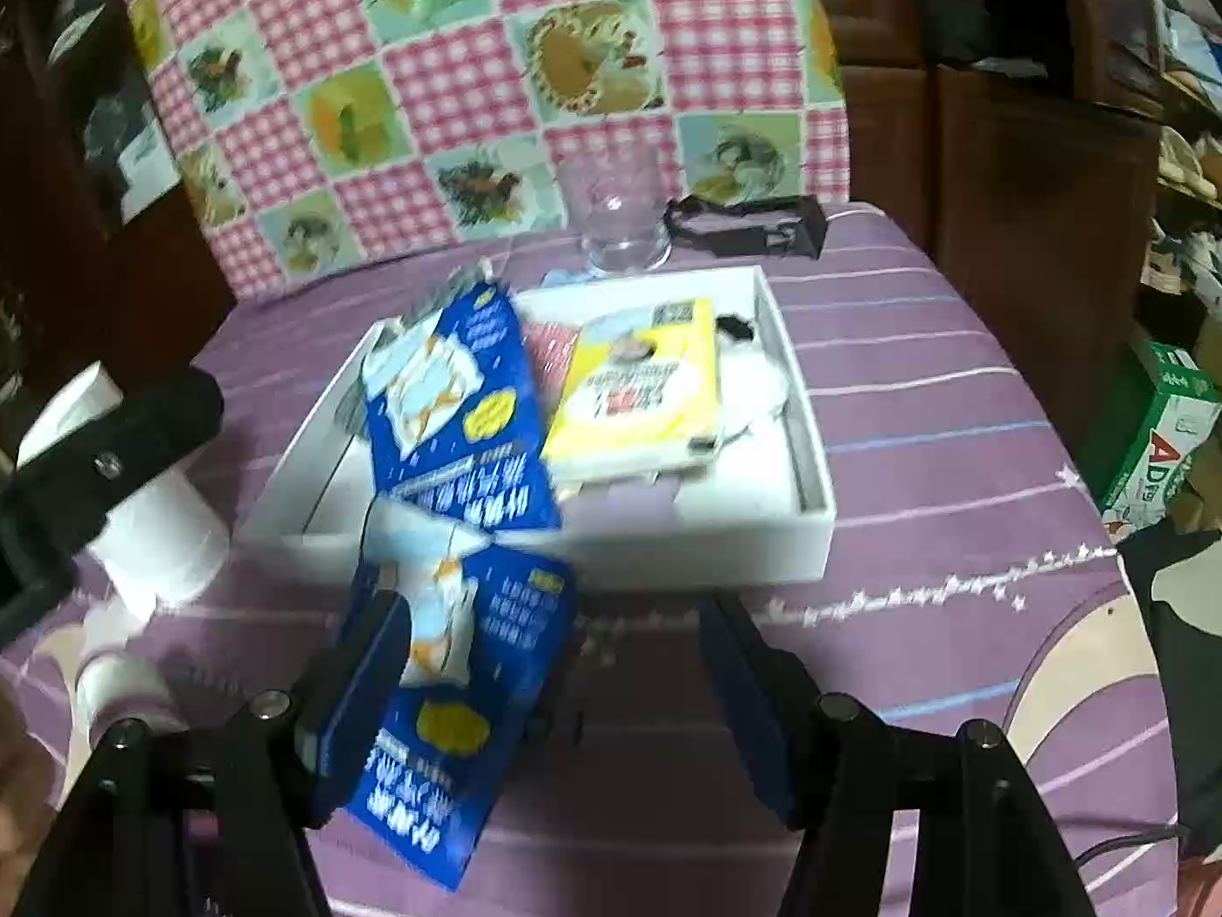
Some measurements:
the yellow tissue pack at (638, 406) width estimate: 63 mm
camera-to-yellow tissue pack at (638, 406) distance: 196 mm
